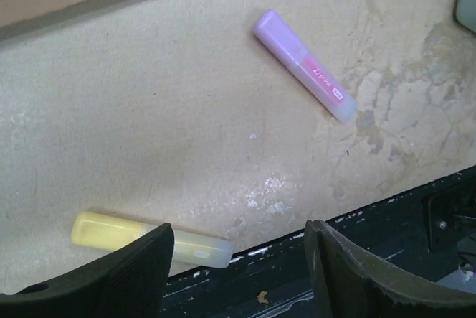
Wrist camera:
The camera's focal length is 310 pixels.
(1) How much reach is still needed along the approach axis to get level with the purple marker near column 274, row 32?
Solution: About 15.8 centimetres
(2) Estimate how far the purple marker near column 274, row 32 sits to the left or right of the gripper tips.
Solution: 1.9 centimetres to the right
